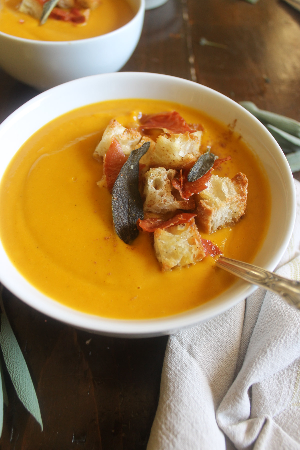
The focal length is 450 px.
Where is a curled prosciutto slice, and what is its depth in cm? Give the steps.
Position in the image: (196, 184)
Endpoints: (179, 191), (230, 159)
Apparent span = sqrt((230 - 179)^2 + (191 - 159)^2) = 60 px
True span: about 2.9 cm
Depth = focal length * true span / apparent span = 450 * 2.9 / 60 = 21.8 cm
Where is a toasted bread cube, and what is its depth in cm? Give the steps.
Position in the image: (221, 202)
Endpoints: (201, 229), (243, 173)
Apparent span = sqrt((243 - 201)^2 + (229 - 173)^2) = 70 px
True span: about 3.3 cm
Depth = focal length * true span / apparent span = 450 * 3.3 / 70 = 21.2 cm
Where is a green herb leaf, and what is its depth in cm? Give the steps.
Position in the image: (127, 197)
Endpoints: (123, 240), (134, 150)
Apparent span = sqrt((134 - 123)^2 + (240 - 150)^2) = 91 px
True span: about 4.2 cm
Depth = focal length * true span / apparent span = 450 * 4.2 / 91 = 20.8 cm
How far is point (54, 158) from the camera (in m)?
0.23
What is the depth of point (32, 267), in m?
0.20
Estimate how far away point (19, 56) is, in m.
0.25
